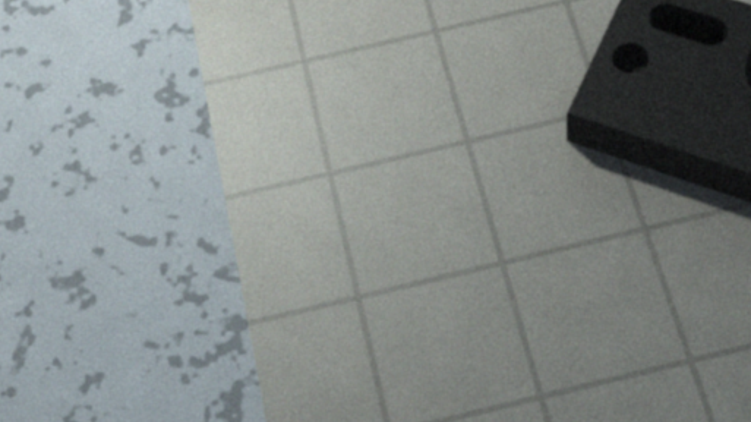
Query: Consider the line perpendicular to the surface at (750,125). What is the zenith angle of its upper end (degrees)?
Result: 0
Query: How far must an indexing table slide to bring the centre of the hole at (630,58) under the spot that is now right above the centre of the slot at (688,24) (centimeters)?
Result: 3
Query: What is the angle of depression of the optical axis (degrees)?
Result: 60
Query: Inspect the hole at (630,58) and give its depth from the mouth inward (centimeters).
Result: 1
